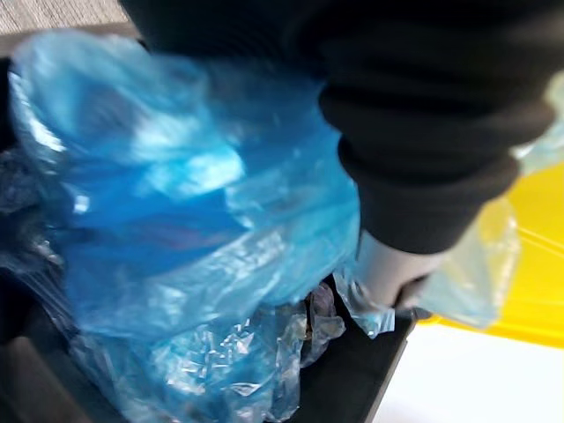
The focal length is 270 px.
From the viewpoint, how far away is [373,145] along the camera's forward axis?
64mm

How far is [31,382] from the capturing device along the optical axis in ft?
0.418

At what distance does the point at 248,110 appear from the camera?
0.253 ft

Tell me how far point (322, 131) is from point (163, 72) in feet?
0.161

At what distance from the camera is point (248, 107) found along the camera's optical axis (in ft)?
0.251

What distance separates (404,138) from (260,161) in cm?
4.5

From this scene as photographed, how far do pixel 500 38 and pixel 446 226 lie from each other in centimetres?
4.7

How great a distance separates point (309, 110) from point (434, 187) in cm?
4.3

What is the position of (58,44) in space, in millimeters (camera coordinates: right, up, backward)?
(-59, 45, -67)

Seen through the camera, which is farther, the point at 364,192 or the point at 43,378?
the point at 43,378

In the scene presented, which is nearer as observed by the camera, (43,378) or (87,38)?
(87,38)

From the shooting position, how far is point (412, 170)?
65mm

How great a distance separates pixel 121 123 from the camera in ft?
0.246

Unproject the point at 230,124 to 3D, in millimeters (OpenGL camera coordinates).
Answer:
(-18, 28, -78)

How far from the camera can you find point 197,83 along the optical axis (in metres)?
0.069

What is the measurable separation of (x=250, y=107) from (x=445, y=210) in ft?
0.200

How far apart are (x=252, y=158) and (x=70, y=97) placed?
0.170ft

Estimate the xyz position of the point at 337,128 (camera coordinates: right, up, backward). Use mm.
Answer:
(12, 22, -65)

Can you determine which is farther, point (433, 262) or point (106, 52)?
point (433, 262)

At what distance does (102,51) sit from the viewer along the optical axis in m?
0.064

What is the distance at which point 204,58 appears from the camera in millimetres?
68

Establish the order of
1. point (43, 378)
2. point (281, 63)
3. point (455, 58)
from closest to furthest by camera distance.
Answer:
point (455, 58) → point (281, 63) → point (43, 378)

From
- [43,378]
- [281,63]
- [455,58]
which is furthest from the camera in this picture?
[43,378]
